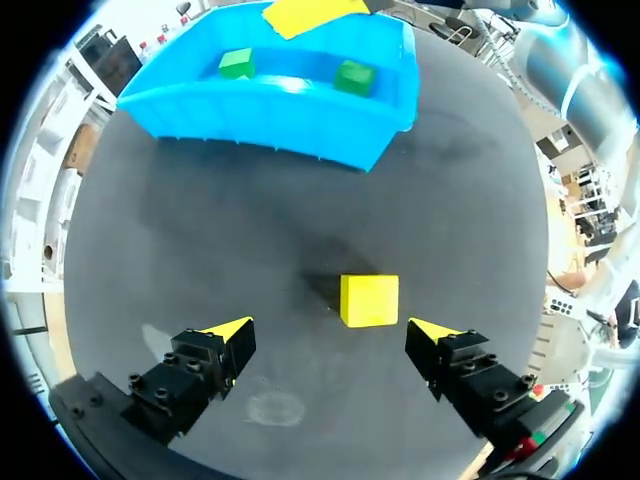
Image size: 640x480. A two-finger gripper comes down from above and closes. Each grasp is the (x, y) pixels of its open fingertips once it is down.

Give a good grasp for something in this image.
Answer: [[354, 257], [366, 334]]

